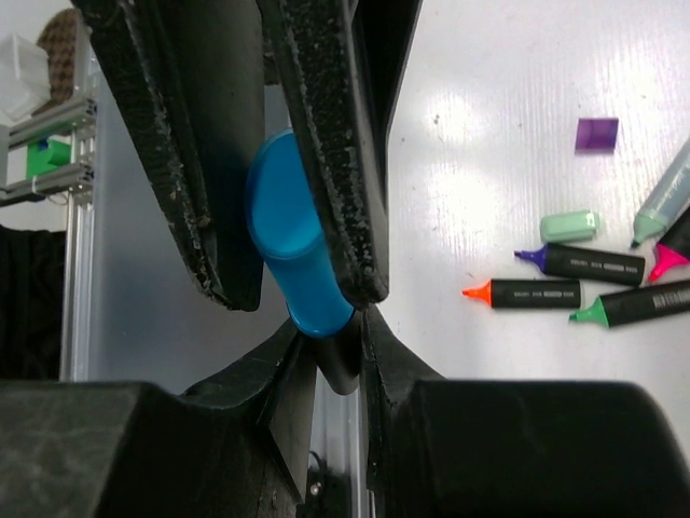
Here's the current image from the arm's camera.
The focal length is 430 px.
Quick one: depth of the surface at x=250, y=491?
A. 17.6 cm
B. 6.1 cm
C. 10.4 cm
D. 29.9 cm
B
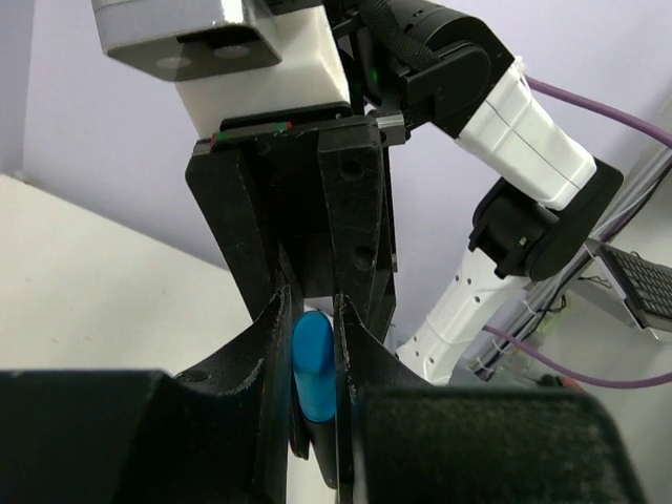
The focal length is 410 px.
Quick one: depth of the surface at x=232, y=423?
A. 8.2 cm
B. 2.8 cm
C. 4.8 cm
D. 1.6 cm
C
